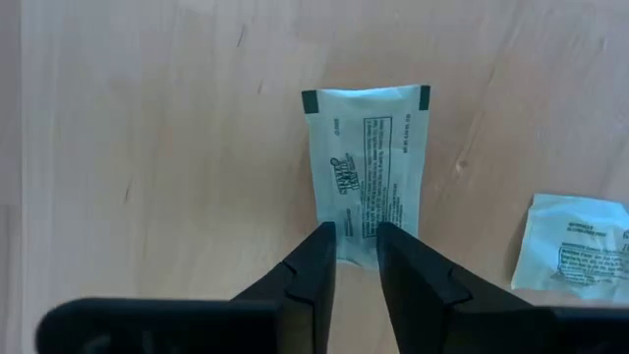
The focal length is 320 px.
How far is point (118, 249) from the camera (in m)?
0.113
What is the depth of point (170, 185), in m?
0.106
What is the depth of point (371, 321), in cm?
11.2
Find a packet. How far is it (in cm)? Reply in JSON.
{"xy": [368, 123], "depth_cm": 9.0}
